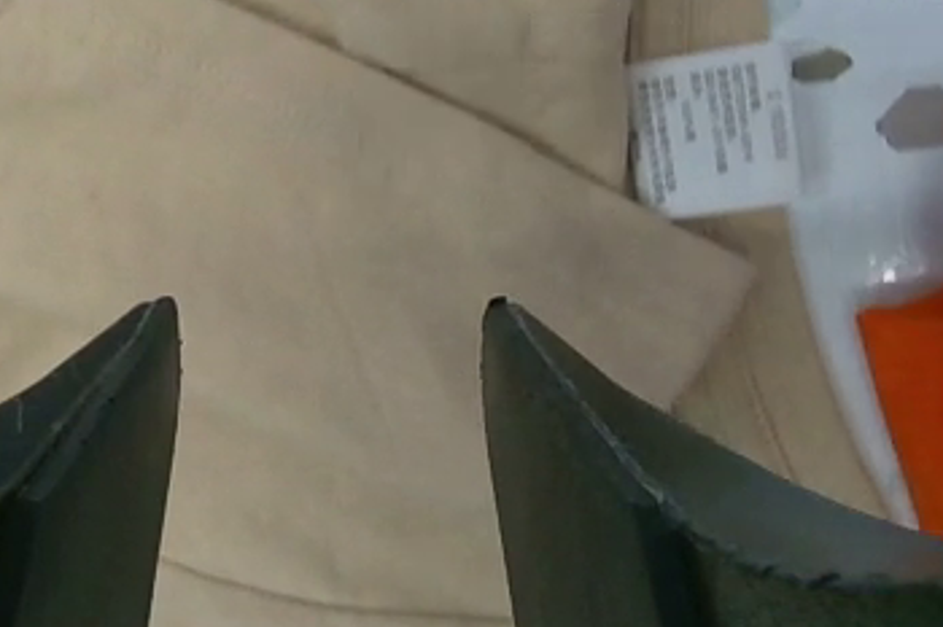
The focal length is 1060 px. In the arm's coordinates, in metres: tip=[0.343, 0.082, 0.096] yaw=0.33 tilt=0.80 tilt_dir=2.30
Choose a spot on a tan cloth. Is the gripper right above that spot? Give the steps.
Tan cloth: at (246, 36)
Going straight down, the gripper lands at: (479, 230)
Error right in the picture ≈ -0.053 m
Error up in the picture ≈ 0.042 m
Picture right, in the arm's axes = (cos(yaw), sin(yaw)) = (cos(0.33), sin(0.33)) = (0.946, 0.324)
Picture up, in the arm's axes = (-sin(yaw), cos(yaw)) = (-0.324, 0.946)
Move = error right × picture right + error up × picture up = -0.053 × (0.946, 0.324) + 0.042 × (-0.324, 0.946) = (-0.064, 0.023) m
New position = tip + move = (0.343, 0.082) + (-0.064, 0.023) = (0.279, 0.105) m
Length of the move = √((-0.064)² + 0.023²) = 0.068 m
Lined up (within 0.02 m)? 0.068 ≥ 0.02, so no
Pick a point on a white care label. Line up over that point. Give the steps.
White care label: at (712, 111)
Going straight down, the gripper lands at: (479, 230)
Error right in the picture ≈ 0.046 m
Error up in the picture ≈ 0.027 m
Picture right, in the arm's axes = (cos(yaw), sin(yaw)) = (cos(0.33), sin(0.33)) = (0.946, 0.324)
Picture up, in the arm's axes = (-sin(yaw), cos(yaw)) = (-0.324, 0.946)
Move = error right × picture right + error up × picture up = 0.046 × (0.946, 0.324) + 0.027 × (-0.324, 0.946) = (0.035, 0.040) m
New position = tip + move = (0.343, 0.082) + (0.035, 0.040) = (0.378, 0.122) m
Length of the move = √(0.035² + 0.040²) = 0.053 m
Lined up to begin with (within 0.02 m)? 0.053 ≥ 0.02, so no
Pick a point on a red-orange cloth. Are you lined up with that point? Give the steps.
Red-orange cloth: at (922, 361)
Going straight down, the gripper lands at: (479, 230)
Error right in the picture ≈ 0.084 m
Error up in the picture ≈ -0.016 m
Picture right, in the arm's axes = (cos(yaw), sin(yaw)) = (cos(0.33), sin(0.33)) = (0.946, 0.324)
Picture up, in the arm's axes = (-sin(yaw), cos(yaw)) = (-0.324, 0.946)
Move = error right × picture right + error up × picture up = 0.084 × (0.946, 0.324) + (-0.016) × (-0.324, 0.946) = (0.085, 0.012) m
New position = tip + move = (0.343, 0.082) + (0.085, 0.012) = (0.428, 0.094) m
Length of the move = √(0.085² + 0.012²) = 0.086 m
Lined up (within 0.02 m)? 0.086 ≥ 0.02, so no
